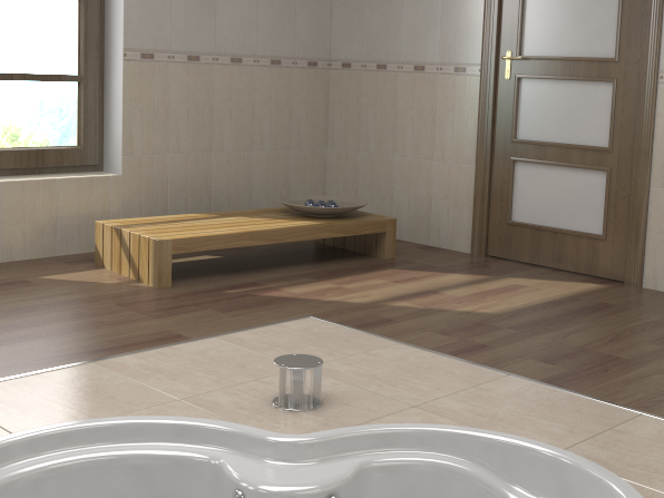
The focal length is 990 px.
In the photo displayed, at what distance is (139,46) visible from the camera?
527 cm

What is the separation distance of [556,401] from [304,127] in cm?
343

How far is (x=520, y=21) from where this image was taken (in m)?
5.19

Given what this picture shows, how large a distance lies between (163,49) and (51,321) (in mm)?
2030

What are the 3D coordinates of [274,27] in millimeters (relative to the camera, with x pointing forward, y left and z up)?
(5892, 345, 1332)

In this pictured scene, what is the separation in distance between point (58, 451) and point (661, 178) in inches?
125

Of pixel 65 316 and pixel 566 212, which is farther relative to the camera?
pixel 566 212

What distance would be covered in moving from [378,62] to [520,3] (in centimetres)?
108

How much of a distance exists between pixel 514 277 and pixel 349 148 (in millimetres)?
1669

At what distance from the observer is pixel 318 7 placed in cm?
611

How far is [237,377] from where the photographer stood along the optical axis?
10.7ft

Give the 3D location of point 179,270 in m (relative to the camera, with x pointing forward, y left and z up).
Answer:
(4.90, 0.74, -0.10)

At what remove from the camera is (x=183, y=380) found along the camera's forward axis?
3.22m

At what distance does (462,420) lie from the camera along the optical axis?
2.92 m

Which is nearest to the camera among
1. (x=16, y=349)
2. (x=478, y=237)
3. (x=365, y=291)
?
(x=16, y=349)

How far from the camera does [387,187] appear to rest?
601 centimetres

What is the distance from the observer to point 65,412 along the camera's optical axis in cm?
290

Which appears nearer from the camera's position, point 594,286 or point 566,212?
point 594,286

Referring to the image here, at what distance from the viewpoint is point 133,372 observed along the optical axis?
328cm

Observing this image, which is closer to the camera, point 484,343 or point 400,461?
point 400,461

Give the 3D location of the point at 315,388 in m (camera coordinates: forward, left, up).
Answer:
(3.01, 0.05, -0.42)

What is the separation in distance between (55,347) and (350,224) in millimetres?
1987

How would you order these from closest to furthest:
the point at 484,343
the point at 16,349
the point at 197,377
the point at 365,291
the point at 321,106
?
the point at 197,377 → the point at 16,349 → the point at 484,343 → the point at 365,291 → the point at 321,106
